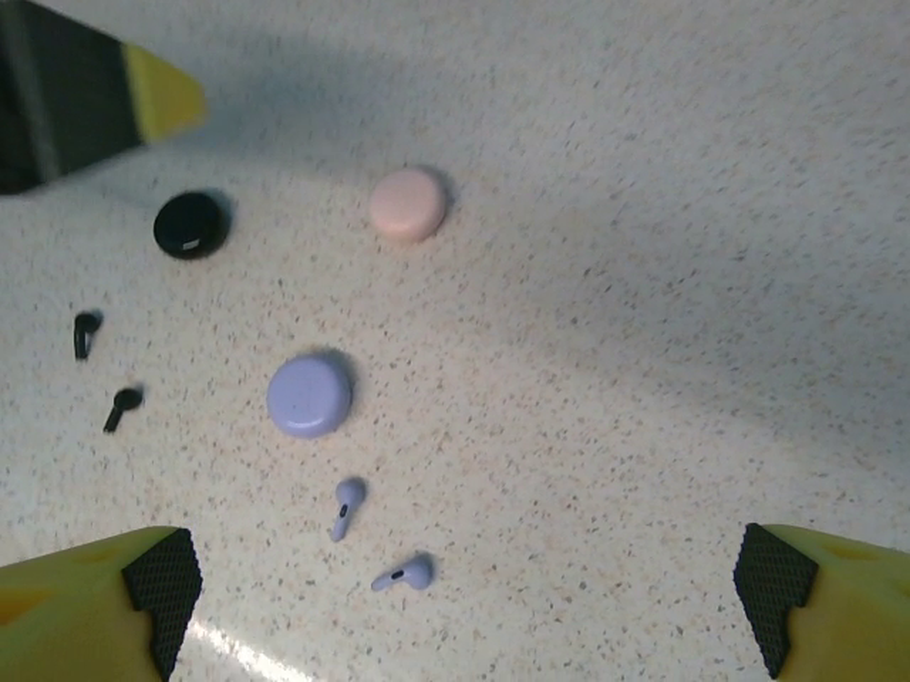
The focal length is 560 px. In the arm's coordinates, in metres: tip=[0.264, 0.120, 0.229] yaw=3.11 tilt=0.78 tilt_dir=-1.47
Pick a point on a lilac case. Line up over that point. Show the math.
Lilac case: at (310, 395)
Where the gripper would land: (520, 535)
Error right in the image ≈ -0.116 m
Error up in the image ≈ 0.077 m
Image right, in the arm's axes = (cos(yaw), sin(yaw)) = (cos(3.11), sin(3.11)) = (-1.000, 0.032)
Image up, in the arm's axes = (-sin(yaw), cos(yaw)) = (-0.032, -1.000)
Move = error right × image right + error up × image up = -0.116 × (-1.000, 0.032) + 0.077 × (-0.032, -1.000) = (0.114, -0.081) m
Goal = tip + move = (0.264, 0.120) + (0.114, -0.081) = (0.378, 0.039) m
Distance to move = √(0.114² + (-0.081)²) = 0.140 m
Lined up before moving (within 0.02 m)? 0.140 ≥ 0.02, so no
